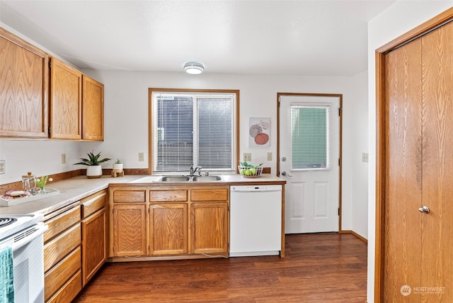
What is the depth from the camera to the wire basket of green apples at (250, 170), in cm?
292.8
